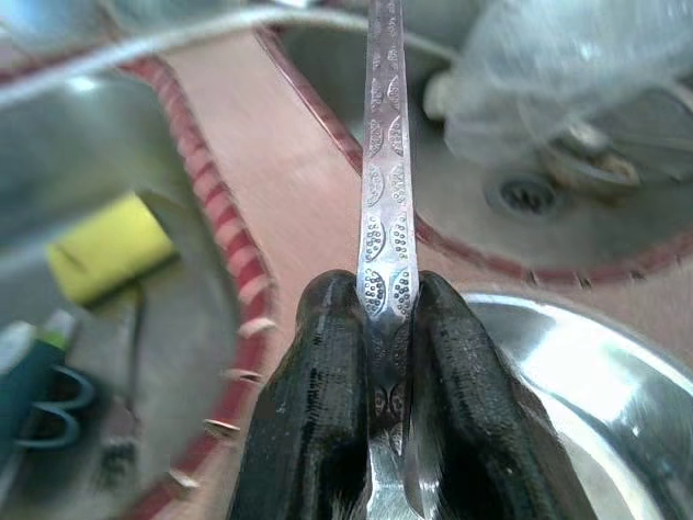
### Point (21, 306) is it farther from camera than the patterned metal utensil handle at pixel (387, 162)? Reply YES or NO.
YES

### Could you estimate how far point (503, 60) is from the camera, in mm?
approx. 379 mm

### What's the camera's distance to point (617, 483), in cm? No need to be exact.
approx. 13 cm

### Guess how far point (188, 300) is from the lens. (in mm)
approx. 366 mm

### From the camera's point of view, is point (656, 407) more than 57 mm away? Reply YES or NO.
YES

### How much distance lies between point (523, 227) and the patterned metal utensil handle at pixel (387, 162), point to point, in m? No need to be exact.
approx. 0.33 m

